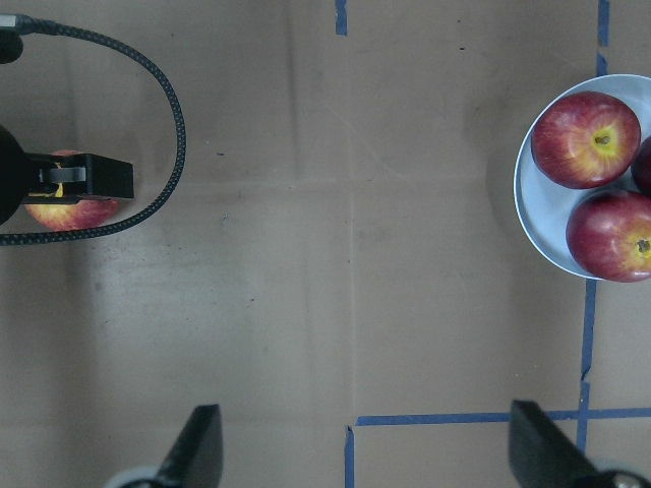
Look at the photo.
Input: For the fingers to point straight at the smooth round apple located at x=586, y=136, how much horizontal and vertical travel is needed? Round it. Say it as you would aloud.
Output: Right: nineteen centimetres; up: twelve centimetres
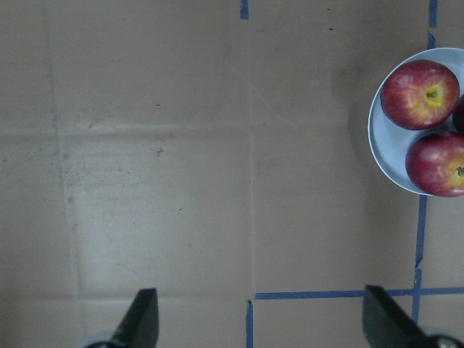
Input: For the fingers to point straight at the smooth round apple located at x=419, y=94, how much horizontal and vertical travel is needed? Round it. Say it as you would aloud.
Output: Right: nineteen centimetres; up: twelve centimetres
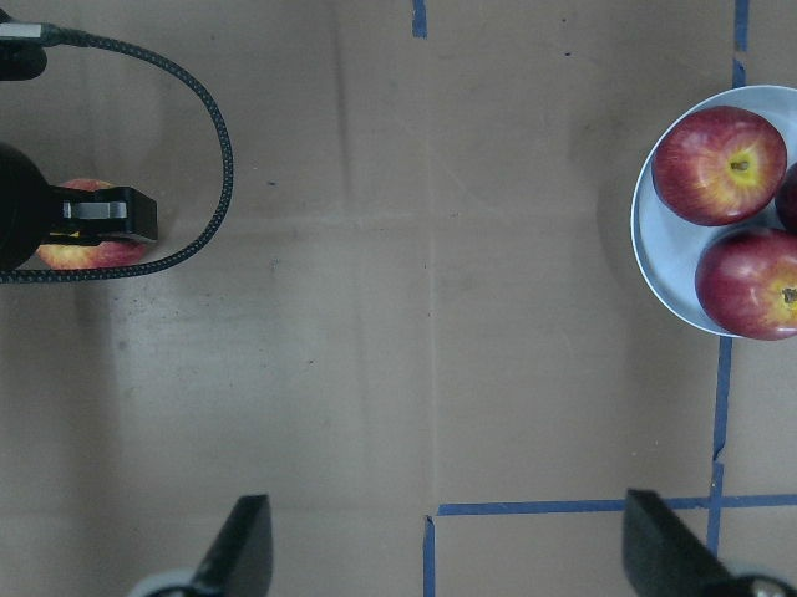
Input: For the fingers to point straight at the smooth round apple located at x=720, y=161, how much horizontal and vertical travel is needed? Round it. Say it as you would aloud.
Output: Right: nineteen centimetres; up: twelve centimetres
